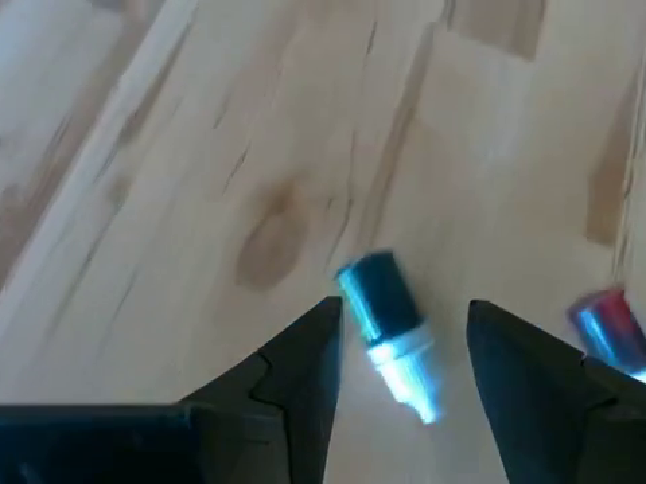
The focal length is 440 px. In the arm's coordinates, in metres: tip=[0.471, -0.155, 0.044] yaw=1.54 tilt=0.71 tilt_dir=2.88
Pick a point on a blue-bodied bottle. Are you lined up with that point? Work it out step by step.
Blue-bodied bottle: at (385, 303)
Spot straight below the gripper: (399, 330)
Error right in the image ≈ -0.004 m
Error up in the image ≈ 0.008 m
Image right, in the arm's axes = (cos(yaw), sin(yaw)) = (cos(1.54), sin(1.54)) = (0.031, 1.000)
Image up, in the arm's axes = (-sin(yaw), cos(yaw)) = (-1.000, 0.031)
Move = error right * image right + error up * image up = -0.004 * (0.031, 1.000) + 0.008 * (-1.000, 0.031) = (-0.008, -0.004) m
New position = tip + move = (0.471, -0.155) + (-0.008, -0.004) = (0.463, -0.159) m
Distance to move = sqrt((-0.008)^2 + (-0.004)^2) = 0.009 m
Lined up (within 0.02 m)? 0.009 < 0.02, so yes
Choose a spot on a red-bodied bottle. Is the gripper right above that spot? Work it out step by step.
Red-bodied bottle: at (610, 327)
Spot straight below the gripper: (399, 330)
Error right in the image ≈ 0.065 m
Error up in the image ≈ 0.002 m
Image right, in the arm's axes = (cos(yaw), sin(yaw)) = (cos(1.54), sin(1.54)) = (0.031, 1.000)
Image up, in the arm's axes = (-sin(yaw), cos(yaw)) = (-1.000, 0.031)
Move = error right * image right + error up * image up = 0.065 * (0.031, 1.000) + 0.002 * (-1.000, 0.031) = (0.000, 0.065) m
New position = tip + move = (0.471, -0.155) + (0.000, 0.065) = (0.471, -0.090) m
Distance to move = sqrt(0.000^2 + 0.065^2) = 0.065 m
Lined up (within 0.02 m)? 0.065 >= 0.02, so no
